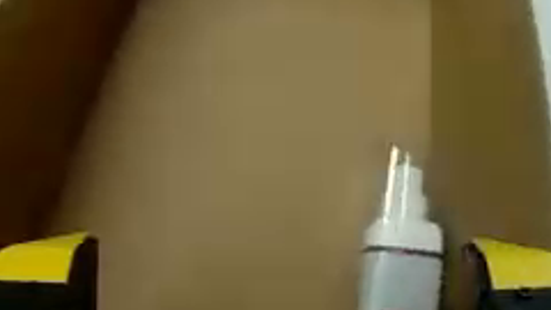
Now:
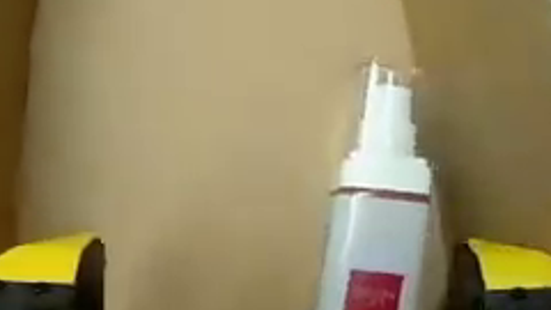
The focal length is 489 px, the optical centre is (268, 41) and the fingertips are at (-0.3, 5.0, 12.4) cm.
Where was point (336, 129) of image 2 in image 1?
[352, 198]
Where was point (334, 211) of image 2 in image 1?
[364, 265]
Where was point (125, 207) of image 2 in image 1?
[169, 221]
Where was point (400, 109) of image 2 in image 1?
[414, 185]
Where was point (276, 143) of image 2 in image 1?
[305, 199]
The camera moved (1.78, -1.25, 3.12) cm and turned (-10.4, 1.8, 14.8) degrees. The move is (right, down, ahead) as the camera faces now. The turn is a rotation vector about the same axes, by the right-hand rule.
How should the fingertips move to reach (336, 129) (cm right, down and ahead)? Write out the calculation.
In image 1: (352, 198)
Lens distortion: too large to triangulate
Estimated depth ≈ 16.2 cm
Right of the camera = (x - centre x) × depth / focal length = (336 - 268) × 16.2 / 489 = 2.3 cm
Down from the camera = (y - centre y) × depth / focal length = (129 - 41) × 16.2 / 489 = 2.9 cm
From the fingertips = (right, down, depth) - fingertips = (2.3, 2.9, 16.2) - (-0.3, 5.0, 12.4) = (2.6, -2.1, 3.8) cm
Would closing now pinch that exact spot? no
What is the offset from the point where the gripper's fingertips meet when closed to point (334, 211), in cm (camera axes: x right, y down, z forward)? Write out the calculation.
In image 1: (364, 265)
Lens distortion: too large to triangulate
Estimated depth ≈ 12.6 cm
Right of the camera ≈ 1.8 cm
Down from the camera ≈ 4.6 cm
From the fingertips = (right, down, depth) - fingertips = (1.8, 4.6, 12.6) - (-0.3, 5.0, 12.4) = (2.1, -0.4, 0.2) cm
Would closing now pinch that exact spot? maybe
